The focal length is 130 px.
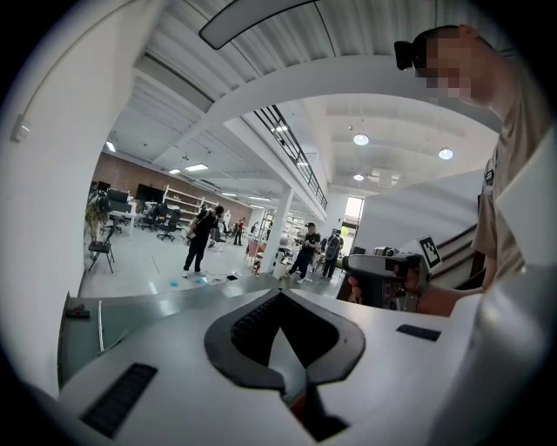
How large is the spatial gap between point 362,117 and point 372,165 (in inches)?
119.98

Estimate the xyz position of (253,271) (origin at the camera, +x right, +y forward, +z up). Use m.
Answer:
(-0.774, 3.948, -1.472)

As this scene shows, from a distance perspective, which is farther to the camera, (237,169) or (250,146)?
(237,169)

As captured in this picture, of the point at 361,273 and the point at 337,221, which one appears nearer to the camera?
the point at 361,273

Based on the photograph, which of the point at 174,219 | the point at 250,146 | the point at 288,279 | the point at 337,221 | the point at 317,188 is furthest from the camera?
the point at 337,221

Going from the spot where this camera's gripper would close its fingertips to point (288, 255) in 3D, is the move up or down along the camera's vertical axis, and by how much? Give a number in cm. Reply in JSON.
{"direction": "down", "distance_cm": 105.9}

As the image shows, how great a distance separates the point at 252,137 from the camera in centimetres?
193.3

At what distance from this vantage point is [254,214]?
20.986ft

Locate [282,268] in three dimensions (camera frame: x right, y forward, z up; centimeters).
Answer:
(10.4, 328.6, -114.4)

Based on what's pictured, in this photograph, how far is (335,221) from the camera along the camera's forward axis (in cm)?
734.7

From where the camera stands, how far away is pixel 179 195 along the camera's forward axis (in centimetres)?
519.3

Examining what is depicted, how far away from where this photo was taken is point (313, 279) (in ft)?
12.959

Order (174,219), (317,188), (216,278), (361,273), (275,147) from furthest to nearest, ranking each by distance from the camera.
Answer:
(317,188), (174,219), (216,278), (275,147), (361,273)

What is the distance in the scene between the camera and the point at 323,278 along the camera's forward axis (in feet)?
14.042

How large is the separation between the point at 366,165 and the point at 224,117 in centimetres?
723.3

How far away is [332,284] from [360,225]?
115.58 inches

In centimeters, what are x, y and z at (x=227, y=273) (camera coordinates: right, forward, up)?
(-137.4, 330.2, -131.7)

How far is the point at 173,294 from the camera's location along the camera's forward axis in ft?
4.450

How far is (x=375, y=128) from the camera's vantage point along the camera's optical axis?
3.526 m

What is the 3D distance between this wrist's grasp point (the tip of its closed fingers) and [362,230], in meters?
2.014

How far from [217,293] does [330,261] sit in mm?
3676

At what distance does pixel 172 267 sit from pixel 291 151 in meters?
4.373

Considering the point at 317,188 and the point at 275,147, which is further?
the point at 317,188

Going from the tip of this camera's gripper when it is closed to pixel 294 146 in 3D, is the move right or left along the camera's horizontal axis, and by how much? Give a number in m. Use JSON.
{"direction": "right", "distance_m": 0.458}

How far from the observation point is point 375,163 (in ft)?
17.450

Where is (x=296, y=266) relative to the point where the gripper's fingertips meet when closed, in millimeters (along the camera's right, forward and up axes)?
(499, 3476, -1123)

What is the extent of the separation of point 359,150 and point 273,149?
200.10 inches
